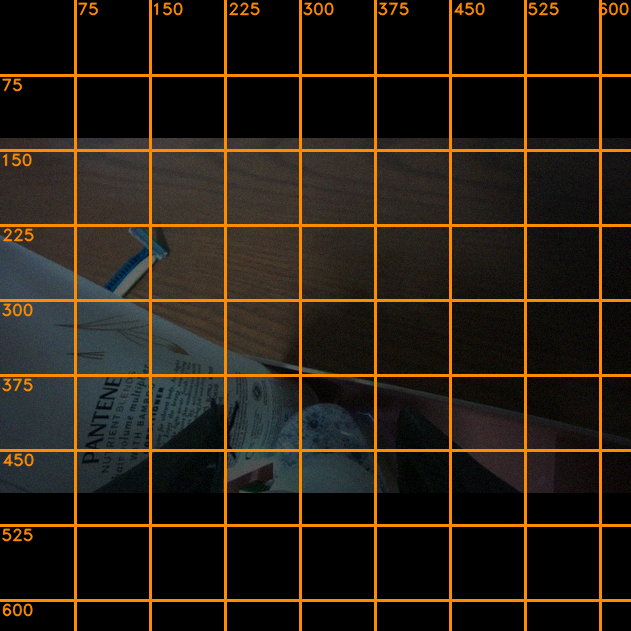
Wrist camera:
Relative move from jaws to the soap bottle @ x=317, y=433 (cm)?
right by 0, down by 3, forward by 3
